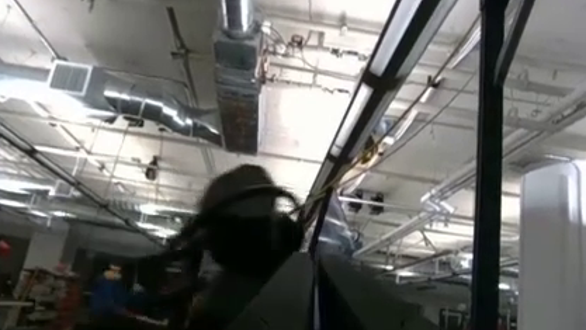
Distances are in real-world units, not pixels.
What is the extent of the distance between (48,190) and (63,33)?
7.311ft

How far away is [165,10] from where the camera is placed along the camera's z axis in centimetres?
276.9

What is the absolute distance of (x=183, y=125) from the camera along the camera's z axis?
10.998 feet

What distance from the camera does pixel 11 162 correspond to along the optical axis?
4.69 meters

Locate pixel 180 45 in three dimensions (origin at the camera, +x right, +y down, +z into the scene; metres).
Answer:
(-0.753, -0.792, 3.051)

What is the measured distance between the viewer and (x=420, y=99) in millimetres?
3225

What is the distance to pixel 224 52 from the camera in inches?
102.96

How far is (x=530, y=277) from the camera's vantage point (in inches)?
127.89

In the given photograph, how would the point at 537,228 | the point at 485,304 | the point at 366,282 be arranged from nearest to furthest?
the point at 366,282
the point at 485,304
the point at 537,228

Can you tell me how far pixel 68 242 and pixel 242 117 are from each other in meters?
2.59

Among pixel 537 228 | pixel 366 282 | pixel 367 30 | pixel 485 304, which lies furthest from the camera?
pixel 537 228

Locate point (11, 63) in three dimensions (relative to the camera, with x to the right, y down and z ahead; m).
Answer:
(-2.056, -0.739, 3.270)

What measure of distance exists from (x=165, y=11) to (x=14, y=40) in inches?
50.70

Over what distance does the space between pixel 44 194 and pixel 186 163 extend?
153.7 cm

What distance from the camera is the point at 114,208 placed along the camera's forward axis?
4.77m

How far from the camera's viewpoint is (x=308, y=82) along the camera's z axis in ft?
10.37

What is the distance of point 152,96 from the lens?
323.5cm

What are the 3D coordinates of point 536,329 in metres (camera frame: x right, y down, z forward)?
(1.648, 1.118, 3.069)

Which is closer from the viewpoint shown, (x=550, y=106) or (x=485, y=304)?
(x=485, y=304)

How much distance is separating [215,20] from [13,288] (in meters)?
3.34

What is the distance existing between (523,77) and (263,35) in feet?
5.24

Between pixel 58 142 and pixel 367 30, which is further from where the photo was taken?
pixel 58 142

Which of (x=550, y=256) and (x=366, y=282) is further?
(x=550, y=256)
